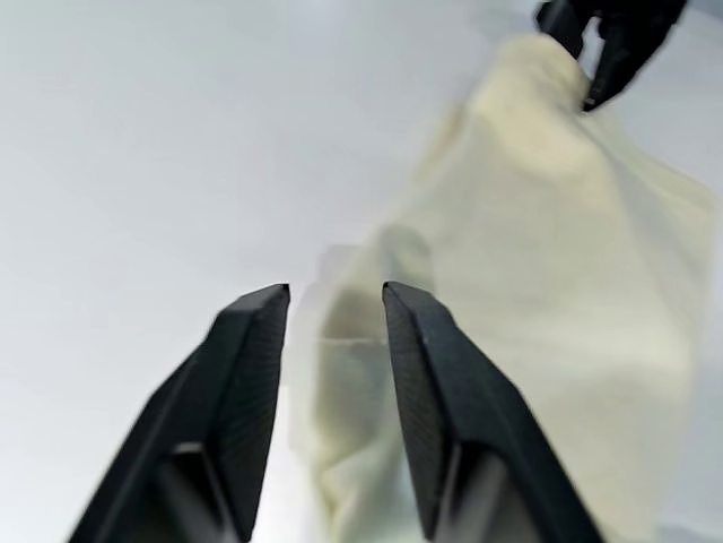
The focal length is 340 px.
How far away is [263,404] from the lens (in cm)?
7.5

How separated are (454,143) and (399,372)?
0.157 metres

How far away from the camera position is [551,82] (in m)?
0.202

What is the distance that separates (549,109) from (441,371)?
206 millimetres

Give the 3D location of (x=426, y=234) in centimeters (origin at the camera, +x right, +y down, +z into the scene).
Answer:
(3.1, -2.5, 15.9)

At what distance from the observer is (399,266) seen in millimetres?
150

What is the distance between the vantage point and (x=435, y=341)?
0.220 feet

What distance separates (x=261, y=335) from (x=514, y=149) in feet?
0.606

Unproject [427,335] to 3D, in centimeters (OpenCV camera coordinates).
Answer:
(1.3, 1.0, 6.8)

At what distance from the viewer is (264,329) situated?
7.6 centimetres

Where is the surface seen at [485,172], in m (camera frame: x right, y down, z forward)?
(0.065, -0.060, 0.179)

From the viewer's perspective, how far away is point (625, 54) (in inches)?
6.68

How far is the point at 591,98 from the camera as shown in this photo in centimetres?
18.4

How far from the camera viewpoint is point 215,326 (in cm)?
7.0

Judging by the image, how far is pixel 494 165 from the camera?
0.182 metres
